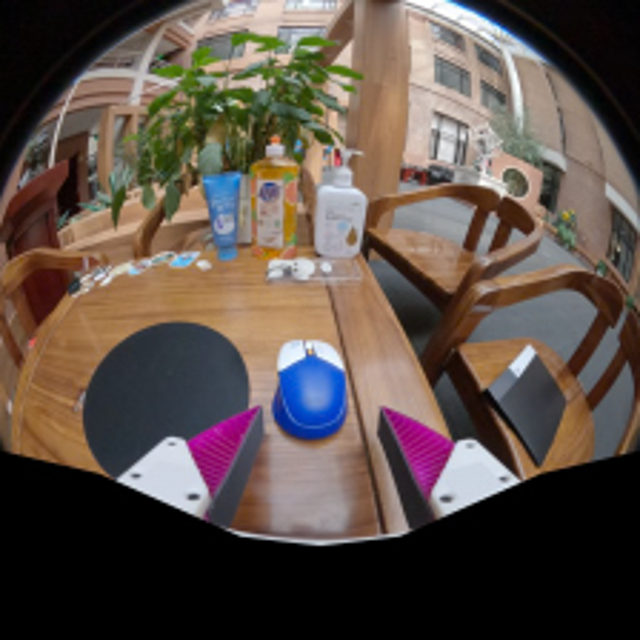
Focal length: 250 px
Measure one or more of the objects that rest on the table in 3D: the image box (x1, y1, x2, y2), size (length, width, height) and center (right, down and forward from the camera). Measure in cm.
- blue and white computer mouse: [271, 340, 349, 440]; [8.8, 6.0, 3.9]; [-0.8, 5.9, 21.2] cm

